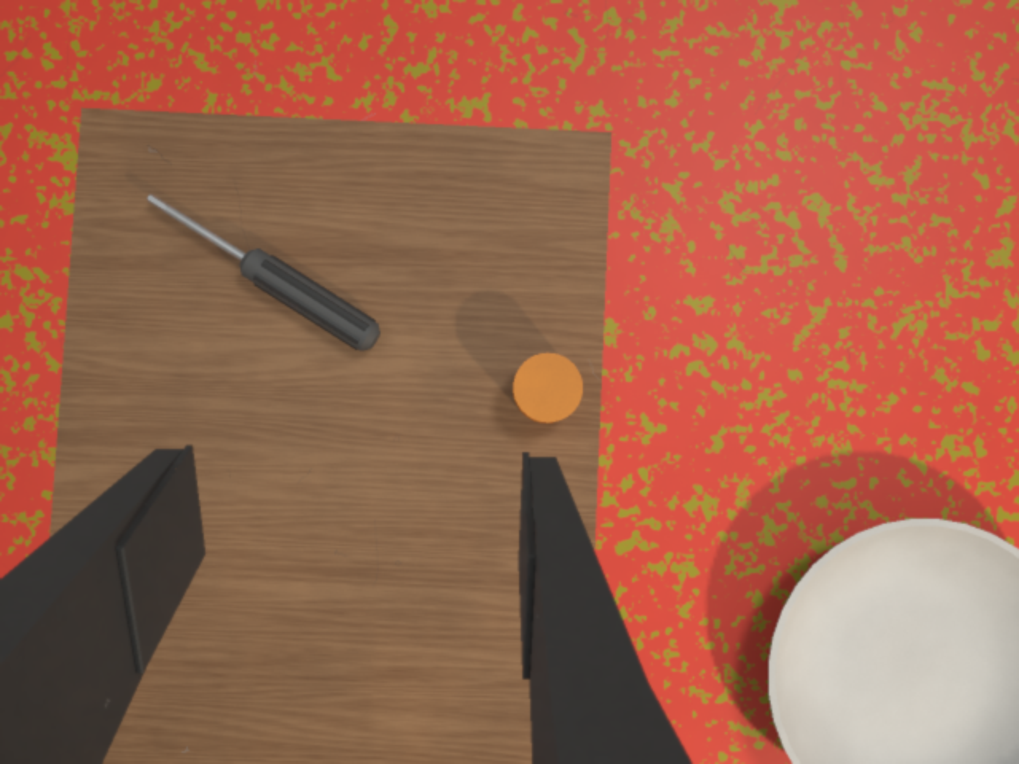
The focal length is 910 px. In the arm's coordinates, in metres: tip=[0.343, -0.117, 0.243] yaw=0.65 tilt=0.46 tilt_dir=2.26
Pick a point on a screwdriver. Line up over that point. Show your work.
Screwdriver: pixel (292, 287)
Spot straight below the gripper: (465, 453)
Offset right in the picture: about -0.080 m
Offset up in the picture: about 0.075 m
Picture right, in the arm's axes = (cos(yaw), sin(yaw)) = (cos(0.65), sin(0.65)) = (0.796, 0.605)
Picture up, in the arm's axes = (-sin(yaw), cos(yaw)) = (-0.605, 0.796)
Move = offset right * picture right + offset up * picture up = -0.080 * (0.796, 0.605) + 0.075 * (-0.605, 0.796) = (-0.109, 0.011) m
Target = tip + move = (0.343, -0.117) + (-0.109, 0.011) = (0.234, -0.106) m
Distance to move = sqrt((-0.109)^2 + 0.011^2) = 0.110 m
Already lined up (within 0.02 m)? 0.110 >= 0.02, so no
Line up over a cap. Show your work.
Cap: pixel (548, 387)
Spot straight below the gripper: (465, 453)
Offset right in the picture: about 0.037 m
Offset up in the picture: about 0.031 m
Picture right, in the arm's axes = (cos(yaw), sin(yaw)) = (cos(0.65), sin(0.65)) = (0.796, 0.605)
Picture up, in the arm's axes = (-sin(yaw), cos(yaw)) = (-0.605, 0.796)
Move = offset right * picture right + offset up * picture up = 0.037 * (0.796, 0.605) + 0.031 * (-0.605, 0.796) = (0.011, 0.047) m
Target = tip + move = (0.343, -0.117) + (0.011, 0.047) = (0.354, -0.070) m
Distance to move = sqrt(0.011^2 + 0.047^2) = 0.048 m
Already lined up (within 0.02 m)? 0.048 >= 0.02, so no
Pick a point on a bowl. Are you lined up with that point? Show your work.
Bowl: pixel (901, 650)
Spot straight below the gripper: (465, 453)
Offset right in the picture: about 0.203 m
Offset up in the picture: about -0.085 m
Picture right, in the arm's axes = (cos(yaw), sin(yaw)) = (cos(0.65), sin(0.65)) = (0.796, 0.605)
Picture up, in the arm's axes = (-sin(yaw), cos(yaw)) = (-0.605, 0.796)
Move = offset right * picture right + offset up * picture up = 0.203 * (0.796, 0.605) + (-0.085) * (-0.605, 0.796) = (0.213, 0.055) m
Target = tip + move = (0.343, -0.117) + (0.213, 0.055) = (0.556, -0.062) m
Distance to move = sqrt(0.213^2 + 0.055^2) = 0.220 m
Lined up (within 0.02 m)? 0.220 >= 0.02, so no
